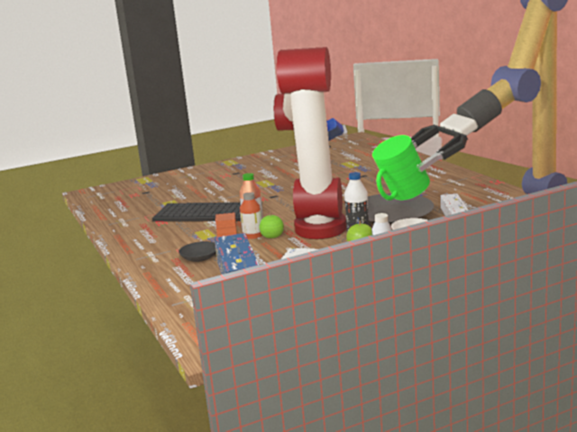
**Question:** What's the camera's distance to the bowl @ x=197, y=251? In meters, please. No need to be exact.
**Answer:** About 2.0 meters.

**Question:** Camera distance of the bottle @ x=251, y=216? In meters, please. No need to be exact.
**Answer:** About 2.1 meters.

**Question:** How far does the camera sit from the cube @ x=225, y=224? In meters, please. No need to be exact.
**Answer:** About 2.1 meters.

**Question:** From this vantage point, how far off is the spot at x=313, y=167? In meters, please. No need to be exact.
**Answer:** About 2.0 meters.

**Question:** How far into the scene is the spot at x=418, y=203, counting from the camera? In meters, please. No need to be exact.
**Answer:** About 2.2 meters.

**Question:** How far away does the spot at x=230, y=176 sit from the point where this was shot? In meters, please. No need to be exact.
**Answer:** About 2.6 meters.

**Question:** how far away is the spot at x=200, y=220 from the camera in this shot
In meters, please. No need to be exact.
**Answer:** About 2.2 meters.

